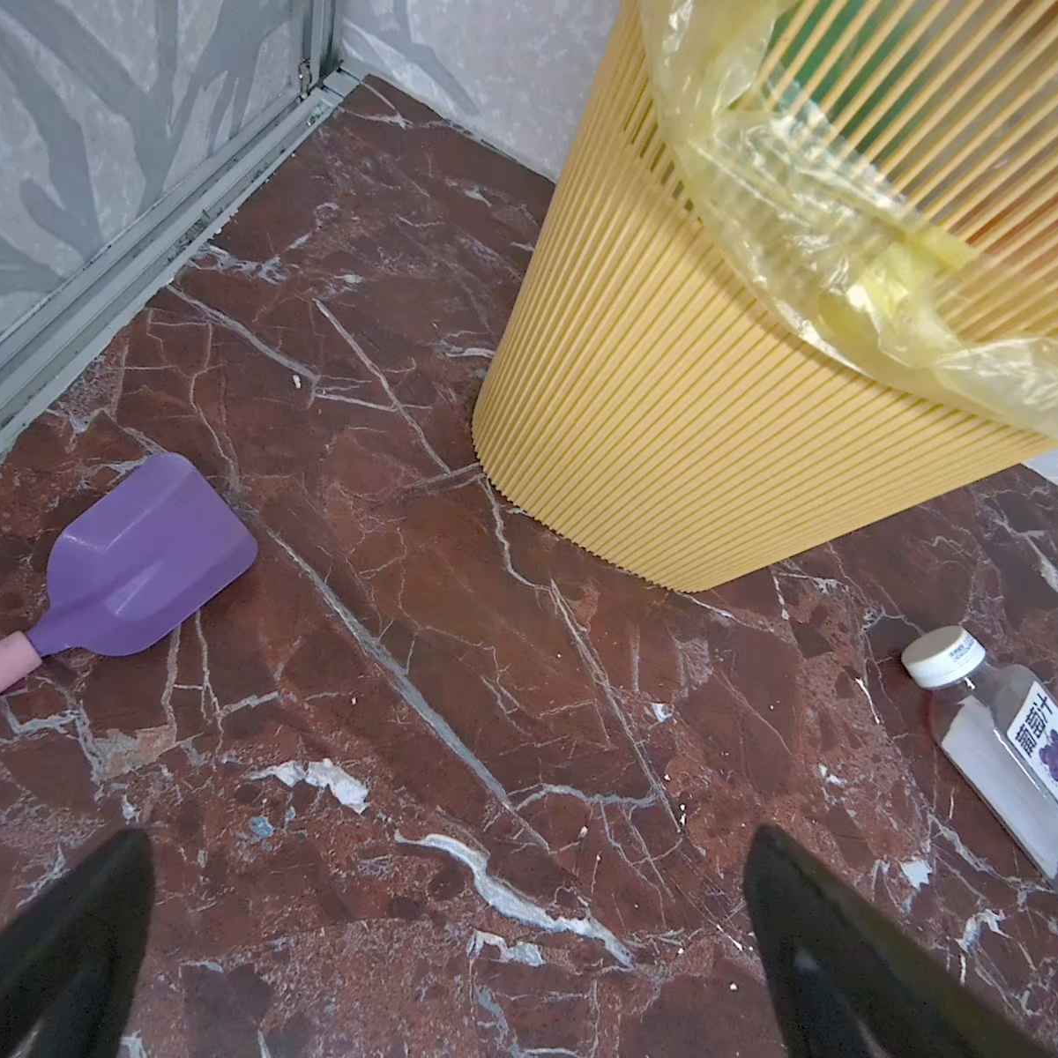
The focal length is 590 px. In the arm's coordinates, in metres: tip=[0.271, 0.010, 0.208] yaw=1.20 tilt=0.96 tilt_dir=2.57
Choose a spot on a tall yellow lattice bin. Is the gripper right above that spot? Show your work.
Tall yellow lattice bin: at (670, 431)
Spot straight below the gripper: (318, 856)
Error right in the picture ≈ 0.119 m
Error up in the picture ≈ 0.145 m
Picture right, in the arm's axes = (cos(yaw), sin(yaw)) = (cos(1.20), sin(1.20)) = (0.362, 0.932)
Picture up, in the arm's axes = (-sin(yaw), cos(yaw)) = (-0.932, 0.362)
Move = error right * picture right + error up * picture up = 0.119 * (0.362, 0.932) + 0.145 * (-0.932, 0.362) = (-0.092, 0.163) m
Goal = tip + move = (0.271, 0.010) + (-0.092, 0.163) = (0.179, 0.173) m
Distance to move = sqrt((-0.092)^2 + 0.163^2) = 0.187 m
Lined up (within 0.02 m)? 0.187 >= 0.02, so no
